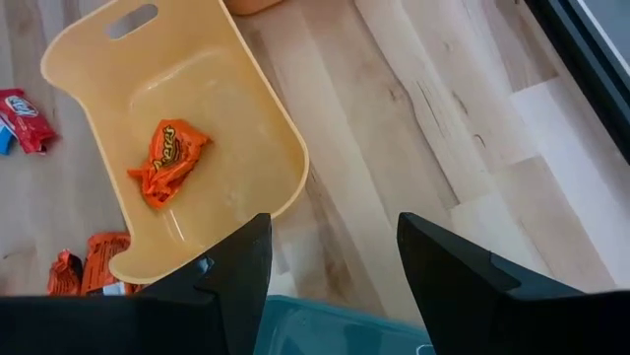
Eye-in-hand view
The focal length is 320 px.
Suppose the yellow bin seen at x=175, y=70 and a cup placed at the exact middle of the image trade positions. Which way does the cup travel, right or left? Answer: Left.
Where would you grab the yellow bin seen at x=175, y=70, its right or left side, to pull it in toward the middle of the image? Answer: Right.
Suppose the arm on whichever side of the frame is closer handles the orange candy packet seen at x=178, y=142. Is that the right-side arm? Answer: No.
